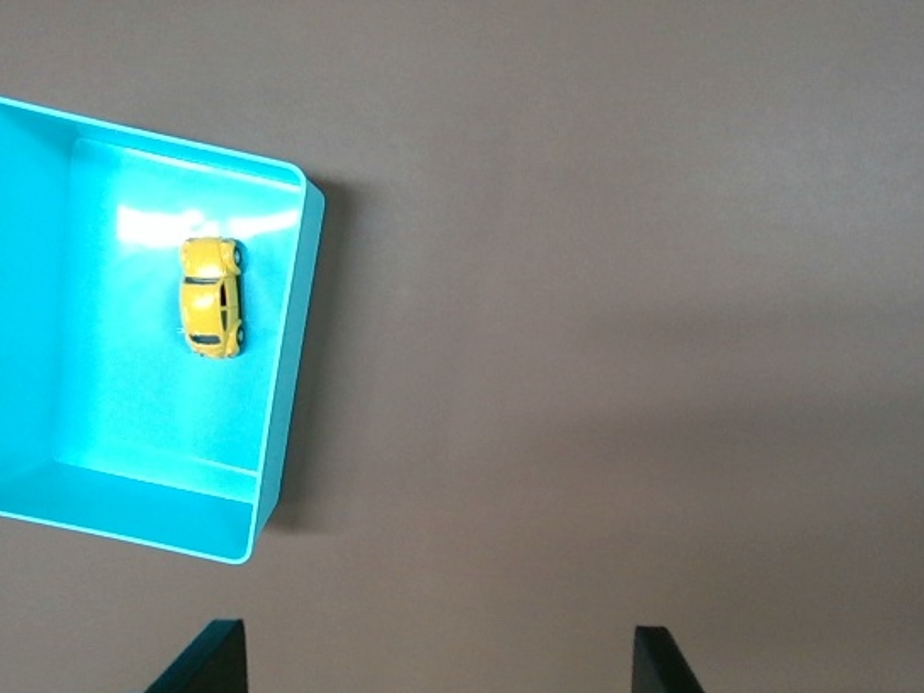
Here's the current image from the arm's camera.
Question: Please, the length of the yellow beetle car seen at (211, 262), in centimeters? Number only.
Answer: 10

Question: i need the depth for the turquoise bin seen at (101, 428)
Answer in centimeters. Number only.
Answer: 62

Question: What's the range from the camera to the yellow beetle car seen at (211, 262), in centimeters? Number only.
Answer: 56

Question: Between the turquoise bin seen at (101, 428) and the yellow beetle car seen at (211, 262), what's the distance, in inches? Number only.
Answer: 8

